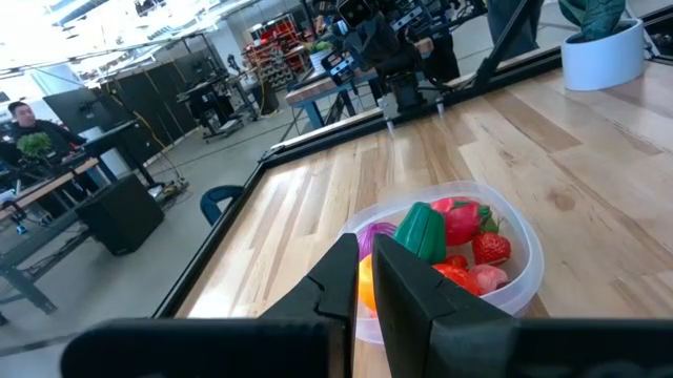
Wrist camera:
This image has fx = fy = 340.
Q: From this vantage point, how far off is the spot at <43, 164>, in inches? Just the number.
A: 109.5
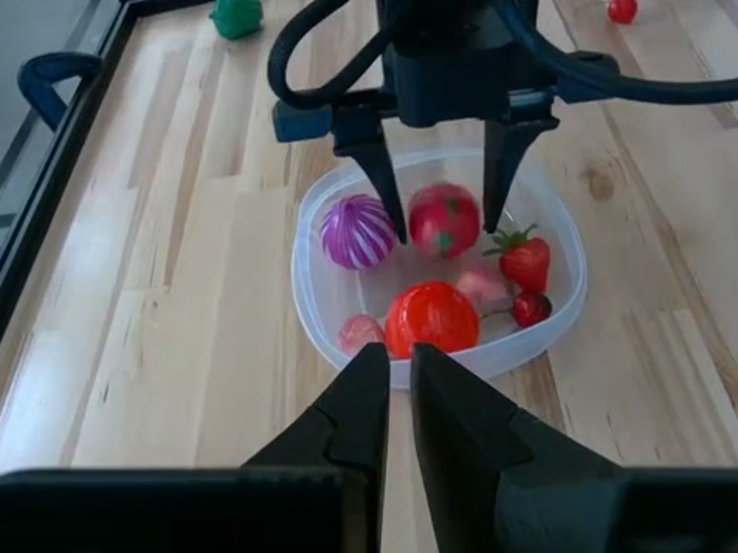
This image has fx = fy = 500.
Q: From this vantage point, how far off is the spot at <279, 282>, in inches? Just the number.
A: 14.8
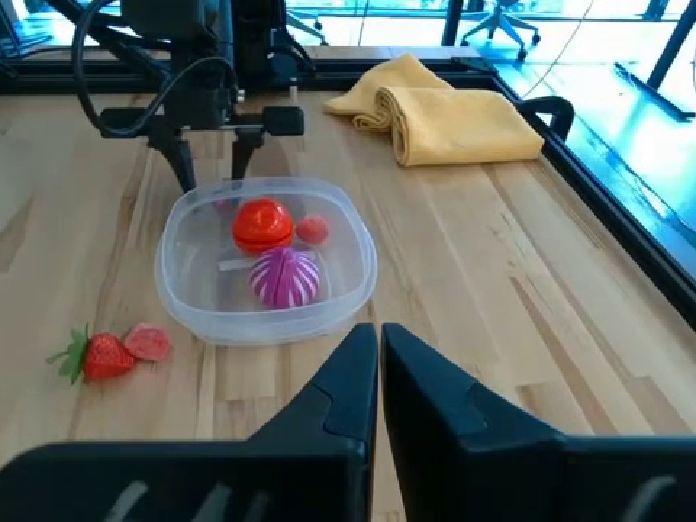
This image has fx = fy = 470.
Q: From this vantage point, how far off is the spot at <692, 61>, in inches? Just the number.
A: 131.4
